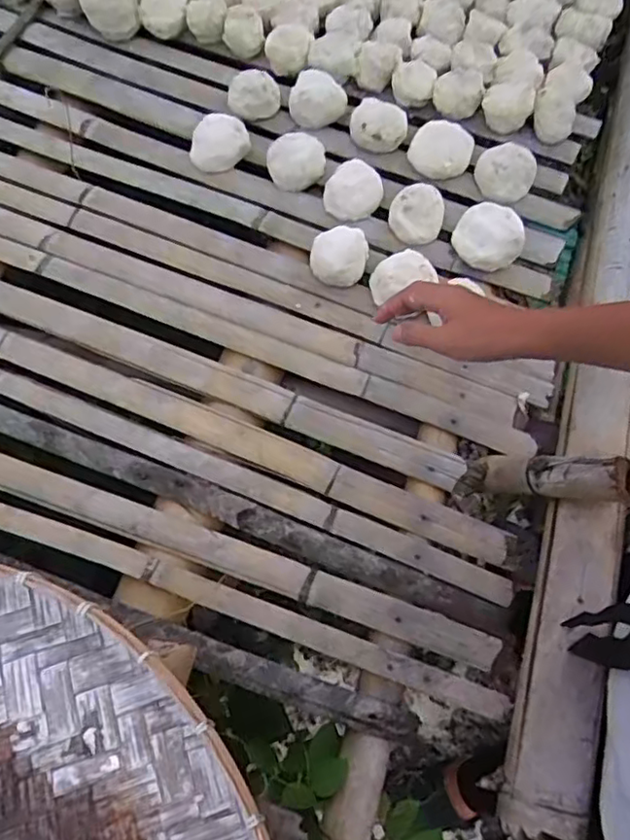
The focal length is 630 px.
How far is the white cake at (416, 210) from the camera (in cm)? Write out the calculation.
Edges: (416, 183), (416, 246)
Real span ≈ 8.6 cm
Span in the image = 246 − 183 = 63 px
Depth = focal length × real span / span in the image = 630 × 8.6 / 63 = 86.0 cm
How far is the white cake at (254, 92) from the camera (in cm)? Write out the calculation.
Edges: (227, 96), (281, 96)
Real span ≈ 8.1 cm
Span in the image = 281 − 227 = 54 px
Depth = focal length × real span / span in the image = 630 × 8.1 / 54 = 94.5 cm
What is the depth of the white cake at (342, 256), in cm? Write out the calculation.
Edges: (339, 225), (339, 288)
Real span ≈ 8.4 cm
Span in the image = 288 − 225 = 63 px
Depth = focal length × real span / span in the image = 630 × 8.4 / 63 = 84.0 cm
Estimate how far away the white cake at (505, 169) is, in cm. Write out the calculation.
Edges: (473, 173), (536, 173)
Real span ≈ 8.8 cm
Span in the image = 536 − 473 = 63 px
Depth = focal length × real span / span in the image = 630 × 8.8 / 63 = 88.0 cm
